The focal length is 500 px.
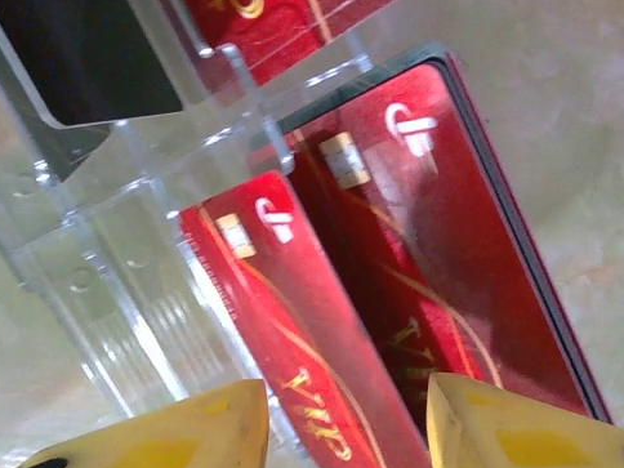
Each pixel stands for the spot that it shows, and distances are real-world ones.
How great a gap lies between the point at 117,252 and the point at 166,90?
0.074 m

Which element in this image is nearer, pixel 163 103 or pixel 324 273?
pixel 324 273

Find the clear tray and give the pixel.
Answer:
(117, 257)

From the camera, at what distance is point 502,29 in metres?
0.202

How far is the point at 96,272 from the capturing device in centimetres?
18.0

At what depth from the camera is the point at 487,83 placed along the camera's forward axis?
0.668 feet

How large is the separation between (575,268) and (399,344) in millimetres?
146

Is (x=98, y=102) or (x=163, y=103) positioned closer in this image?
(x=98, y=102)

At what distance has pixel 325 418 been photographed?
13.0cm

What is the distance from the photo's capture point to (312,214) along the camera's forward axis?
0.112 m

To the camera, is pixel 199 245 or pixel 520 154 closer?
pixel 199 245

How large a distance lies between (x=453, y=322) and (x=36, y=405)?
0.153 m

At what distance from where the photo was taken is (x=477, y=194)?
8.5cm

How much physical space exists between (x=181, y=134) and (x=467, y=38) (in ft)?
0.398

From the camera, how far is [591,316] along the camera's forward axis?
22.5 cm

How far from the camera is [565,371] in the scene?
91 mm

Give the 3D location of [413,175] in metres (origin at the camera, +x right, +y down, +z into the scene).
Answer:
(0.019, -0.011, 0.092)

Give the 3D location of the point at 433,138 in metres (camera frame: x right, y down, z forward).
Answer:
(0.021, -0.017, 0.086)
